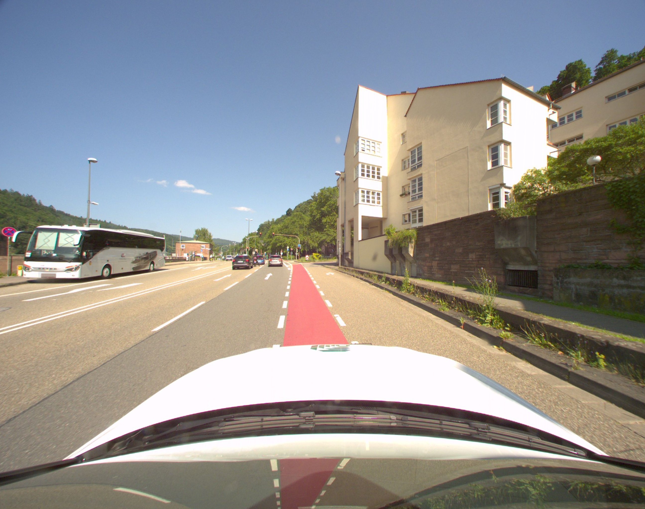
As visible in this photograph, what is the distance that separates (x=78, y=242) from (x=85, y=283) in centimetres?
257

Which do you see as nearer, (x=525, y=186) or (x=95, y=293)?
(x=95, y=293)

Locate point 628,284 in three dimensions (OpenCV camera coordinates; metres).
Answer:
(6.60, 0.69, 5.28)

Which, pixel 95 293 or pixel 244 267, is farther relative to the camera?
pixel 244 267

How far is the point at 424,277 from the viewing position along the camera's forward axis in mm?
13497

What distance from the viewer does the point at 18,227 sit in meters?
15.6

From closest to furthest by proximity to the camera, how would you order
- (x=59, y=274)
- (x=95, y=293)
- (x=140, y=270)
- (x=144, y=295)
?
(x=144, y=295), (x=95, y=293), (x=59, y=274), (x=140, y=270)

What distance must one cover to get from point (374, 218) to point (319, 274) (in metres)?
11.1

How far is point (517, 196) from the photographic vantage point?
1514 cm

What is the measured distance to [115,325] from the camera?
18.3ft

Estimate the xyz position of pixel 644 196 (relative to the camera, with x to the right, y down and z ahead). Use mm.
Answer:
(7257, -1280, 5515)

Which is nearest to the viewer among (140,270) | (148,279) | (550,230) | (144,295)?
(550,230)

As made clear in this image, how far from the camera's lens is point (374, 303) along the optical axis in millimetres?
7498

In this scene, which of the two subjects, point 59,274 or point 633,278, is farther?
point 59,274

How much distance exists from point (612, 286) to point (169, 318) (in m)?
10.6

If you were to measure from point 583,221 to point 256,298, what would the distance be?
33.3 ft

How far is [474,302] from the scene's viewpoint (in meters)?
5.19

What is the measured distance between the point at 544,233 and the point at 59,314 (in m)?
14.4

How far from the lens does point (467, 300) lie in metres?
5.60

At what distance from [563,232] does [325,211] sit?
56870 millimetres

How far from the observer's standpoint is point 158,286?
12877mm

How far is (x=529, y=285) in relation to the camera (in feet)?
27.0

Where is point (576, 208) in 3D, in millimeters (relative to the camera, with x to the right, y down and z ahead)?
(7034, -1253, 6811)
